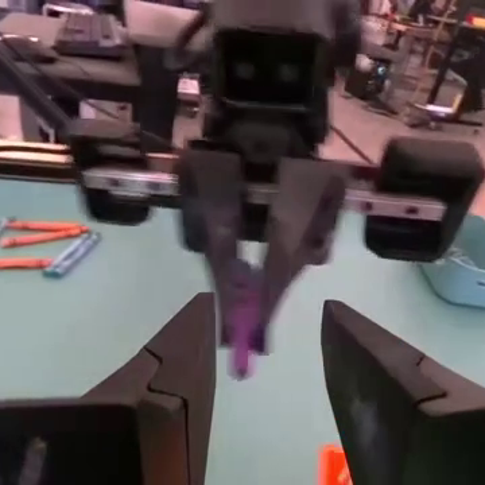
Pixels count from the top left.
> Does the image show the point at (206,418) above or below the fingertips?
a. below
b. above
a.
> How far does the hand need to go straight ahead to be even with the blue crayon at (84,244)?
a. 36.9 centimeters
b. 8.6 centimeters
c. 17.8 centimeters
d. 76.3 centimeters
a.
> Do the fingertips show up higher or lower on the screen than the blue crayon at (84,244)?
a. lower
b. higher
a.
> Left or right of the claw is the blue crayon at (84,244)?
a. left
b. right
a.
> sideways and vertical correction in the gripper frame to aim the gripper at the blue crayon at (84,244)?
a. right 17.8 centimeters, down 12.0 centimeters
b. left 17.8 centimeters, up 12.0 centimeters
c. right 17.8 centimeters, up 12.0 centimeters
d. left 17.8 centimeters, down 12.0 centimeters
d.
